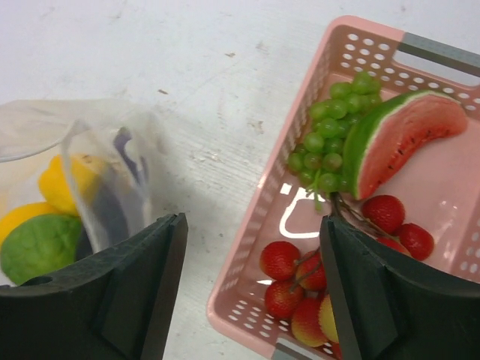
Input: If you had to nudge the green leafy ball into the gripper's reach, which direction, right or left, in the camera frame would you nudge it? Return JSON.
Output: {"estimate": "right"}
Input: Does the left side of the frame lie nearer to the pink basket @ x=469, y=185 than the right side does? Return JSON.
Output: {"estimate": "no"}
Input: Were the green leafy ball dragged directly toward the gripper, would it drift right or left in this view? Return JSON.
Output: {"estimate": "right"}
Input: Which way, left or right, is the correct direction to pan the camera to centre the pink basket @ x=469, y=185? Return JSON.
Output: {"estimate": "right"}
